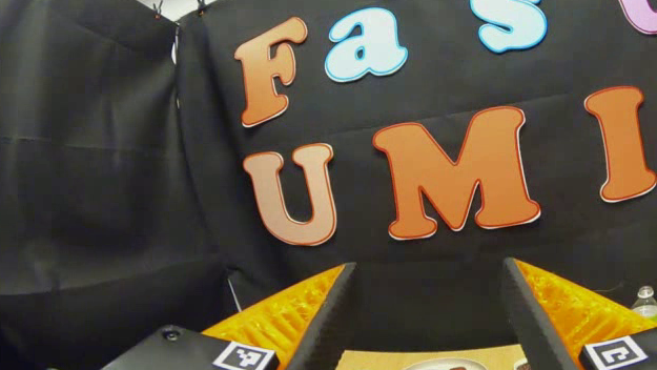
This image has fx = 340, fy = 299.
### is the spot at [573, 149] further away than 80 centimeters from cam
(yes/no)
no

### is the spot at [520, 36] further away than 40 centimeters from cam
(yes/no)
yes

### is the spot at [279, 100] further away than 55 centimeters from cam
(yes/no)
yes

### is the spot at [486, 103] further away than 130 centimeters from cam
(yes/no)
no

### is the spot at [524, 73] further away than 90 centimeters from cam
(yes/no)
no

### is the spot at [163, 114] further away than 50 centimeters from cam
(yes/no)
yes

